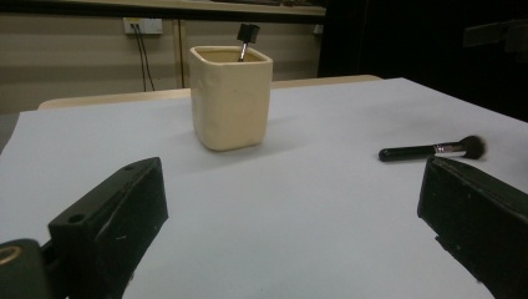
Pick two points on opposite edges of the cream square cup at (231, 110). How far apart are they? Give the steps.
Real size ≈ 13.2 cm
Opposite edges: (231, 46), (231, 148)
Size in the image = 148 − 46 = 102 px
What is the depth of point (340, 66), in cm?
153.0
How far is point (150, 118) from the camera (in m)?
0.391
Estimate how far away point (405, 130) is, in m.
0.439
